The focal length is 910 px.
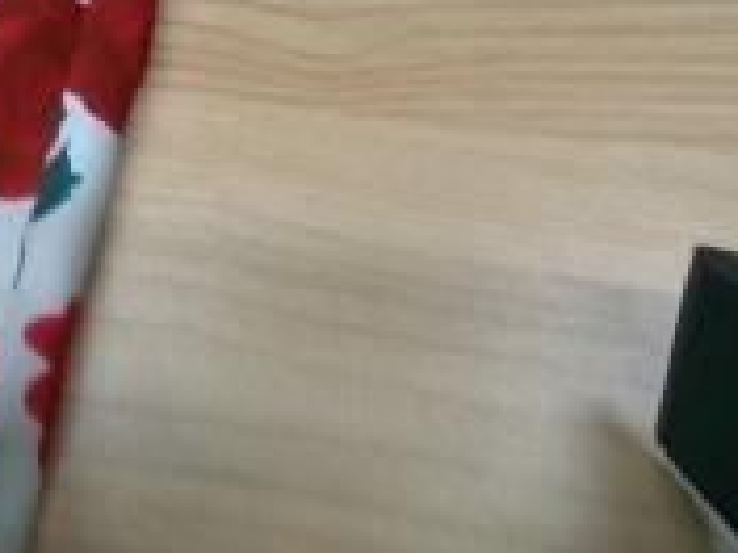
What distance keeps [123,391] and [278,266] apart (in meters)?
0.026

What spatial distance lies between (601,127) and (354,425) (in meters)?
0.057

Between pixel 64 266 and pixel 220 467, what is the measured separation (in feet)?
0.106

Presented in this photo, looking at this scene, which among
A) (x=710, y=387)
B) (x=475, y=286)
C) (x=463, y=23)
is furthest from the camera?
(x=463, y=23)

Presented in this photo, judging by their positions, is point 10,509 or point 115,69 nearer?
point 10,509

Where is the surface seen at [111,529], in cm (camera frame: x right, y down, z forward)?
(-3.0, 3.0, 10.3)

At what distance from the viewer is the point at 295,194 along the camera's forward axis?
127 millimetres

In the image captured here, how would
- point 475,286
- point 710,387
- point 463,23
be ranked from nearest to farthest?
point 710,387
point 475,286
point 463,23

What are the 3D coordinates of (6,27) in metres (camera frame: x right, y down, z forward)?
(-0.051, -0.036, 0.122)

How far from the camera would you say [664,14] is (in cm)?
14.6

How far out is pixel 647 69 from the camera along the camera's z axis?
0.141 m

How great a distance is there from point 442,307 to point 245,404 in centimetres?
2.8

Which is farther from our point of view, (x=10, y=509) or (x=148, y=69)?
(x=148, y=69)

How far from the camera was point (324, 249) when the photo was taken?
12.3cm

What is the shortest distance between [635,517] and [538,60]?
67 mm

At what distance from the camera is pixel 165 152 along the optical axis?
0.129 m

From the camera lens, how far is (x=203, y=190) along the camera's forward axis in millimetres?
126

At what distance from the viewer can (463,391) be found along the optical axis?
0.375 ft

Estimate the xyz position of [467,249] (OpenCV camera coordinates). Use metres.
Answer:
(0.012, -0.004, 0.124)

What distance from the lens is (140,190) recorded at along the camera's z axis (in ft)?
0.412

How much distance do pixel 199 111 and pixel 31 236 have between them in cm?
3.3

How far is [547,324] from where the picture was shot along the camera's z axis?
119 mm

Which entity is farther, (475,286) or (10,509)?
(475,286)
